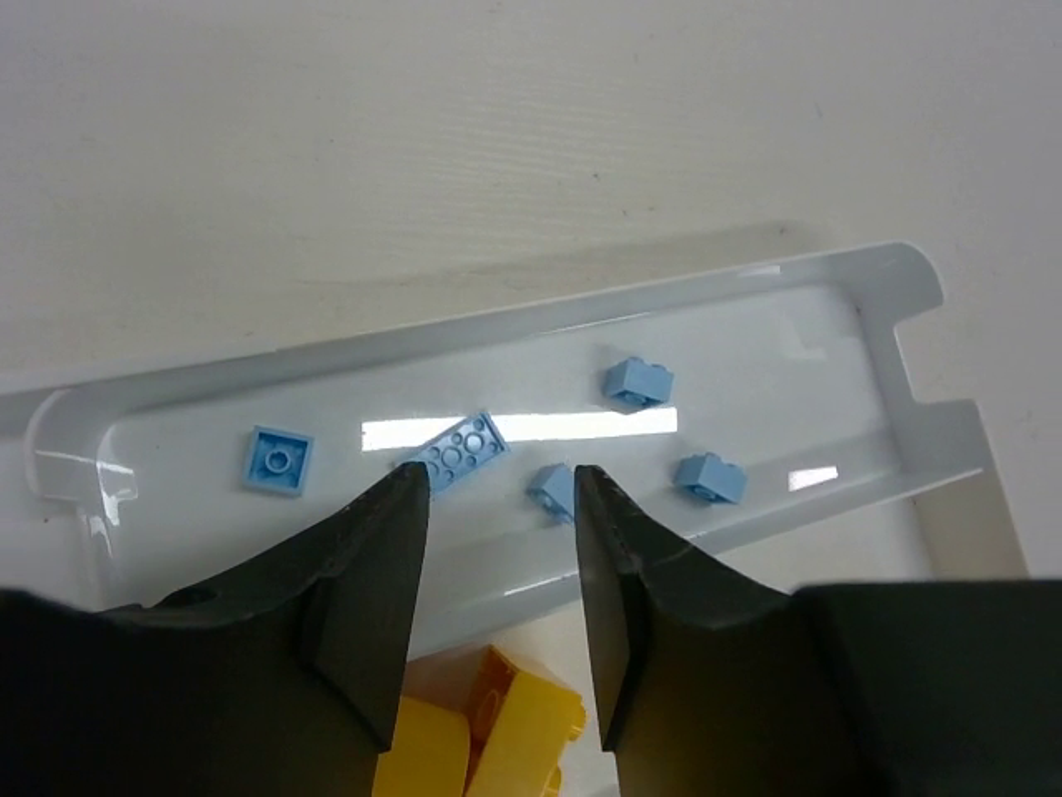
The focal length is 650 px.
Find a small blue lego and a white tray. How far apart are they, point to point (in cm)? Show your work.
Small blue lego: pixel (277, 455), depth ≈ 17.6 cm
White tray: pixel (130, 510), depth ≈ 17.1 cm
Difference in the image plane ≈ 4.0 cm
Depth difference = 17.6 - 17.1 = 0.5 cm
Straight-line distance = √(difference in the image plane² + depth difference²) = √(4.0² + 0.5²) = 4.0 cm
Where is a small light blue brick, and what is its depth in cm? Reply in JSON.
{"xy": [551, 488], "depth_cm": 18.7}
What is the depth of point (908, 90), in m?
0.27
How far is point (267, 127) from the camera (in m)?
0.20
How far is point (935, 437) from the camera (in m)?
0.23
